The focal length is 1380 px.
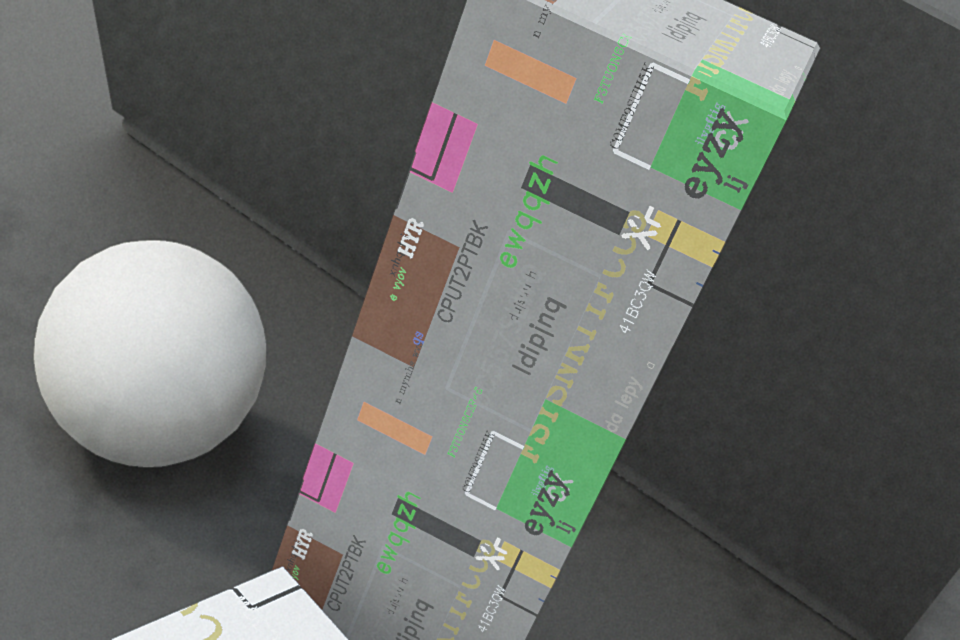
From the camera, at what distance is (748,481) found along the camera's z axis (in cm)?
37.7

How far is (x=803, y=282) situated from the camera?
315mm

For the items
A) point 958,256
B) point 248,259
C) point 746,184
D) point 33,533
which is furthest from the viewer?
point 248,259

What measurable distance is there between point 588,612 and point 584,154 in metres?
0.20

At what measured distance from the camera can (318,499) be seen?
0.24 meters

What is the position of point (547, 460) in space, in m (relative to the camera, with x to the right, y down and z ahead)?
(0.011, 0.023, 0.223)

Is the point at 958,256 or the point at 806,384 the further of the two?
the point at 806,384

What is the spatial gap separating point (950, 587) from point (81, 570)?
262 mm

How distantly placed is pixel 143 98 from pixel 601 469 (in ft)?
0.96

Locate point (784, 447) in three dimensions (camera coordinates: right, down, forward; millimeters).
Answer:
(79, 33, 358)

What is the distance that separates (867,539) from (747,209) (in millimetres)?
103

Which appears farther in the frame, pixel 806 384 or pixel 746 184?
pixel 806 384

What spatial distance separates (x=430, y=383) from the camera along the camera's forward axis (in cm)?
22.5

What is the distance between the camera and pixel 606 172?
19.8 centimetres

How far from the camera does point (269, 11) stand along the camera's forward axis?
38.3 cm

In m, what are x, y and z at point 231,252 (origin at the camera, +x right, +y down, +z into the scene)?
(-0.081, -0.022, 0.448)

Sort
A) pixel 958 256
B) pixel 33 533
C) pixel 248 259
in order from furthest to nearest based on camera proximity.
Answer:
pixel 248 259
pixel 33 533
pixel 958 256

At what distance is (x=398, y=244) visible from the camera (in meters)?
0.21

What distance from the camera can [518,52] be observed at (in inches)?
7.65

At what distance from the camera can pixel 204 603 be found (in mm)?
230

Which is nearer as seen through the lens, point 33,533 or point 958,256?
point 958,256

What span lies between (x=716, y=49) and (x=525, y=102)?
2.8cm

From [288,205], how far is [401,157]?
7.1 cm
